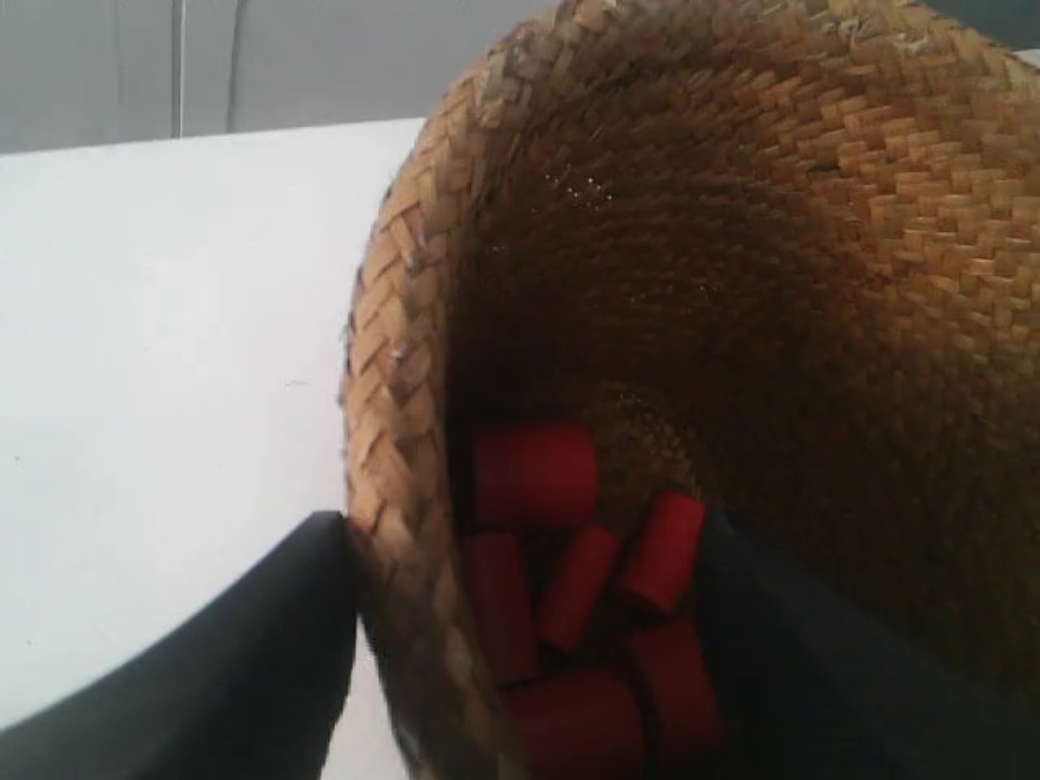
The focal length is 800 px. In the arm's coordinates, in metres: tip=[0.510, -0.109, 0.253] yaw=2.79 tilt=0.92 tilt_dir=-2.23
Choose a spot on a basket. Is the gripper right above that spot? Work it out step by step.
Basket: pixel (845, 244)
Spot straight below the gripper: (296, 714)
Error right in the picture ≈ 0.145 m
Error up in the picture ≈ 0.141 m
Picture right, in the arm's axes = (cos(yaw), sin(yaw)) = (cos(2.79), sin(2.79)) = (-0.939, 0.344)
Picture up, in the arm's axes = (-sin(yaw), cos(yaw)) = (-0.344, -0.939)
Move = error right × picture right + error up × picture up = 0.145 × (-0.939, 0.344) + 0.141 × (-0.344, -0.939) = (-0.185, -0.083) m
New position = tip + move = (0.510, -0.109) + (-0.185, -0.083) = (0.325, -0.192) m
Distance to move = √((-0.185)² + (-0.083)²) = 0.203 m
Lined up (within 0.02 m)? 0.203 ≥ 0.02, so no
